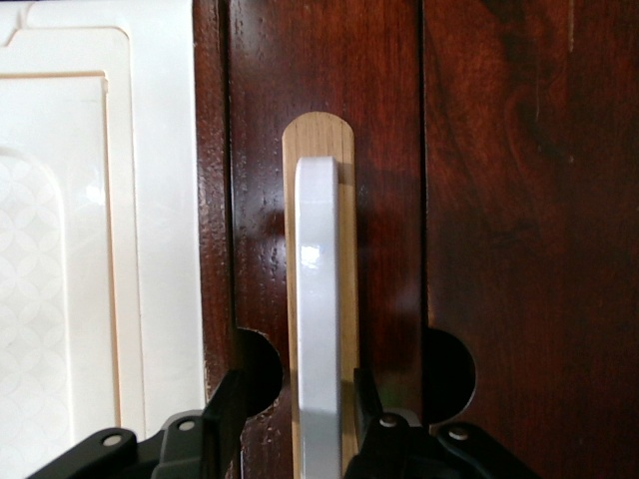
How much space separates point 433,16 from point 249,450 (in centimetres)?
19.9

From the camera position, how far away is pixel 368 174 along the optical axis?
0.16 m

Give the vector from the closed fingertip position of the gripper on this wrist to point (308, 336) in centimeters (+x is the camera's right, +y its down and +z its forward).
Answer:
(0.7, -2.1, -3.1)

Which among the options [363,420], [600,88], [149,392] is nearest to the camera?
[363,420]

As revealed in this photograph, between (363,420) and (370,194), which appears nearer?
(363,420)

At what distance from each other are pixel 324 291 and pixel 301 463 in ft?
0.21

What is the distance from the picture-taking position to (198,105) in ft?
0.54

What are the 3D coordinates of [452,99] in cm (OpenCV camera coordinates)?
(5.3, -5.9, 15.5)

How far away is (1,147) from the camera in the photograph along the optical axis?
6.68 inches

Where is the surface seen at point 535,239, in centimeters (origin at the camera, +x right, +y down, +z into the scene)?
(8.7, -0.2, 15.6)

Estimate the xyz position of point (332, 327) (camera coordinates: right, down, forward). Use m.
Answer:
(0.004, 0.028, 0.132)

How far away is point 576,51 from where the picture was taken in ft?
0.50

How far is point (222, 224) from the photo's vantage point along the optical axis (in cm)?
16.5

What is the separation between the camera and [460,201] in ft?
0.52

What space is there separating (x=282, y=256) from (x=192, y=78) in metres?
0.09

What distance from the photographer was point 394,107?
15.8 centimetres

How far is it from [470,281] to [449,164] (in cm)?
4.9

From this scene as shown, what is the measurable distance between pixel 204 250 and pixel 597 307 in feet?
0.54

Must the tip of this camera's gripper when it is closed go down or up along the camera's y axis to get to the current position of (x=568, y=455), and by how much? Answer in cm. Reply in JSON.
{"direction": "down", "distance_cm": 3.5}

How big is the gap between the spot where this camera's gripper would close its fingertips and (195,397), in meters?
0.05

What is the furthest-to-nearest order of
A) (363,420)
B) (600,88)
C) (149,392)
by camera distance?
(149,392)
(600,88)
(363,420)

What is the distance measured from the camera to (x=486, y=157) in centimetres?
15.6

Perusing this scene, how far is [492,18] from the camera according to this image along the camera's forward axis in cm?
15.3

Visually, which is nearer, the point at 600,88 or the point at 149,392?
the point at 600,88

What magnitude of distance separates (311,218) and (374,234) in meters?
0.04

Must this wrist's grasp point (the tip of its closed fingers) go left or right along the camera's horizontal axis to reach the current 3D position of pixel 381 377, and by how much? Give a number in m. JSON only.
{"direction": "right", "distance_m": 0.037}
